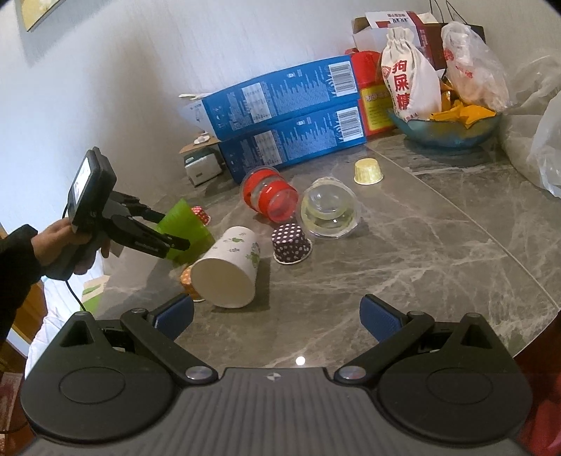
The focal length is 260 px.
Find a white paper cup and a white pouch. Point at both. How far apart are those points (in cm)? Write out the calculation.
White paper cup: pixel (224, 274), depth: about 25.7 cm
White pouch: pixel (410, 76), depth: about 35.4 cm
Difference across the image: about 42.5 cm
Depth difference = 35.4 - 25.7 = 9.7 cm
Total distance = sqrt(difference across the image^2 + depth difference^2) = sqrt(42.5^2 + 9.7^2) = 43.6 cm
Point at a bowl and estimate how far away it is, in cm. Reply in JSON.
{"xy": [451, 135], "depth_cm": 34.0}
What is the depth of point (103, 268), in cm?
74.3
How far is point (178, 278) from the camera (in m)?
0.363
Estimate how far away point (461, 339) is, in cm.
6.1
